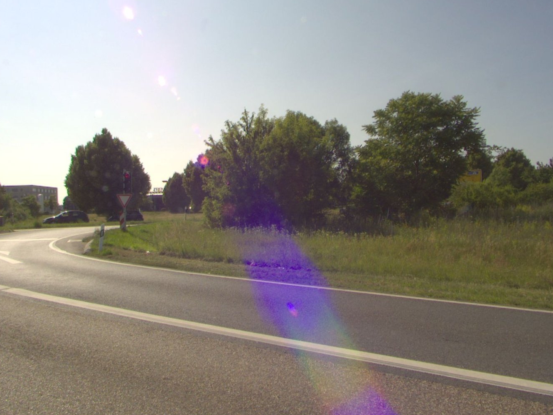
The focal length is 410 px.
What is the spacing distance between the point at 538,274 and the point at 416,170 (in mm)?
26381

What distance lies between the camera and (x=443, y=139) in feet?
95.1

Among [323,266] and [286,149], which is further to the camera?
[286,149]

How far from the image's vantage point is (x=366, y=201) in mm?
28352

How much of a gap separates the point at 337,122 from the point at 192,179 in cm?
2547

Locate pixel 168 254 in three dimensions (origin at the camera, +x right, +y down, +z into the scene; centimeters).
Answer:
(-362, 152, 1343)

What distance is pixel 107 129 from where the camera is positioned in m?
47.0

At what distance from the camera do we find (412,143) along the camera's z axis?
97.3 ft

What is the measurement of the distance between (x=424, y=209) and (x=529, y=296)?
22.4 metres

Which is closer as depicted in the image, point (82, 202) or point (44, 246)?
point (44, 246)

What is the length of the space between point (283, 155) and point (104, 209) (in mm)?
31740

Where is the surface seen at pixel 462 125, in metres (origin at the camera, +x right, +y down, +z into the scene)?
(13.44, -5.74, 30.98)

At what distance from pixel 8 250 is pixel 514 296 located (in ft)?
50.6

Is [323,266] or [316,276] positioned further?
[323,266]

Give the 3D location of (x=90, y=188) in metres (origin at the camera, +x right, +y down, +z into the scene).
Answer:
(-20.94, -2.05, 44.37)

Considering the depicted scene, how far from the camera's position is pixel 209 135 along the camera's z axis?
24854 millimetres

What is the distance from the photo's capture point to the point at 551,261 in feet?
36.2

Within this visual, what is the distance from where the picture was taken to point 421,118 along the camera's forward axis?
31.5 meters

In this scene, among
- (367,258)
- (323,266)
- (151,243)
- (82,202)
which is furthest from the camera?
(82,202)

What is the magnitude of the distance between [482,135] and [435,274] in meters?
25.6

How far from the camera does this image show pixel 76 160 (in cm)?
4564

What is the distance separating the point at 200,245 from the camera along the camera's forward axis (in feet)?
50.2

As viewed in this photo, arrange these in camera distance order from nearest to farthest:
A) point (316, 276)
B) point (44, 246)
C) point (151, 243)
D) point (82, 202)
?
point (316, 276) → point (44, 246) → point (151, 243) → point (82, 202)
